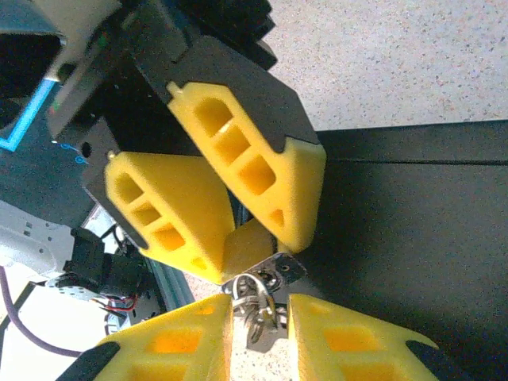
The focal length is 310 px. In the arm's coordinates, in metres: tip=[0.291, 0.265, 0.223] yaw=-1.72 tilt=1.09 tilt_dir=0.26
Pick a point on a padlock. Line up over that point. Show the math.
Padlock: at (250, 242)
Spot straight below the gripper: (268, 310)
Error right in the picture ≈ -0.009 m
Error up in the picture ≈ 0.025 m
Picture right, in the arm's axes = (cos(yaw), sin(yaw)) = (cos(-1.72), sin(-1.72)) = (-0.149, -0.989)
Picture up, in the arm's axes = (-sin(yaw), cos(yaw)) = (0.989, -0.149)
Move = error right * picture right + error up * picture up = -0.009 * (-0.149, -0.989) + 0.025 * (0.989, -0.149) = (0.026, 0.005) m
New position = tip + move = (0.291, 0.265) + (0.026, 0.005) = (0.317, 0.270) m
Distance to move = sqrt(0.026^2 + 0.005^2) = 0.026 m
Lined up already (within 0.02 m)? 0.026 >= 0.02, so no
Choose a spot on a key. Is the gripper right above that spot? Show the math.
Key: at (262, 325)
Spot straight below the gripper: (268, 310)
Error right in the picture ≈ -0.004 m
Error up in the picture ≈ -0.004 m
Picture right, in the arm's axes = (cos(yaw), sin(yaw)) = (cos(-1.72), sin(-1.72)) = (-0.149, -0.989)
Picture up, in the arm's axes = (-sin(yaw), cos(yaw)) = (0.989, -0.149)
Move = error right * picture right + error up * picture up = -0.004 * (-0.149, -0.989) + (-0.004) * (0.989, -0.149) = (-0.003, 0.005) m
New position = tip + move = (0.291, 0.265) + (-0.003, 0.005) = (0.288, 0.270) m
Distance to move = sqrt((-0.003)^2 + 0.005^2) = 0.006 m
Lined up (within 0.02 m)? 0.006 < 0.02, so yes
